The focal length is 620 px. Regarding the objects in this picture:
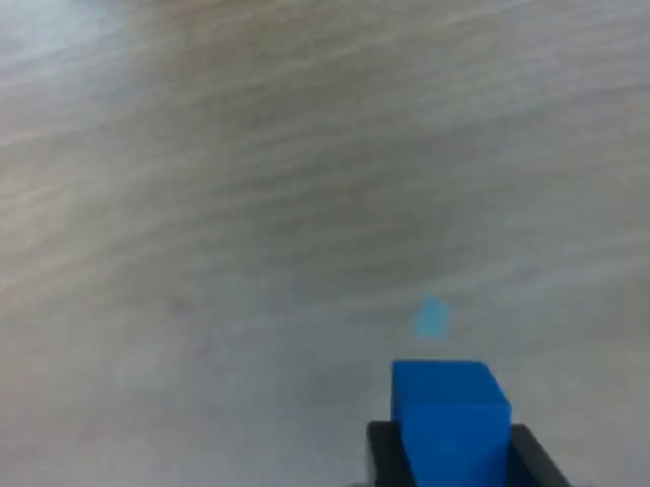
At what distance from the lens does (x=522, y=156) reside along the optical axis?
0.20 meters

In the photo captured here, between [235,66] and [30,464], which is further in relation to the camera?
[30,464]

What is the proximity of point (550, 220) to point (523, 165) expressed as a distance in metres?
0.02

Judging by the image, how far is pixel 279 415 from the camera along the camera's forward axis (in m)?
0.23

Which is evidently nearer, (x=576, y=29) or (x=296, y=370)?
(x=576, y=29)

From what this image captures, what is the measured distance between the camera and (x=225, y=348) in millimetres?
223

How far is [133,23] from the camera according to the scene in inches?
7.36

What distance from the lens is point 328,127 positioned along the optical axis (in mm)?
197

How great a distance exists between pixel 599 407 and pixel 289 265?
125mm

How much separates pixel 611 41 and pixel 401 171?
2.86 inches

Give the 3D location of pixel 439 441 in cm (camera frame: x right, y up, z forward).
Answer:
(2.6, -4.4, 13.9)

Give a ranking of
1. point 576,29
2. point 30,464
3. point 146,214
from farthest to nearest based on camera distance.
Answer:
point 30,464 → point 146,214 → point 576,29

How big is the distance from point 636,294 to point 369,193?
0.10 m

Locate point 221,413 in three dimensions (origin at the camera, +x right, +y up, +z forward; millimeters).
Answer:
(-38, -62, 231)

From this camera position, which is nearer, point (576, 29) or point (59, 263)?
point (576, 29)

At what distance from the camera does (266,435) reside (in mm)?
235

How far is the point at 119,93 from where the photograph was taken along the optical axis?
19.4 cm

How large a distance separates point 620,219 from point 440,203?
0.06m

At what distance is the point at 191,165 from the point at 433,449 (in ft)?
0.38

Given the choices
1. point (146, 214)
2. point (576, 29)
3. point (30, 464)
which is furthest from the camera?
point (30, 464)

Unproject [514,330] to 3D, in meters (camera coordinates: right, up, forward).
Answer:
(0.067, -0.030, 0.220)

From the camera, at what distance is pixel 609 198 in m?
0.20

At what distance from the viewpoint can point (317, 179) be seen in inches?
7.96
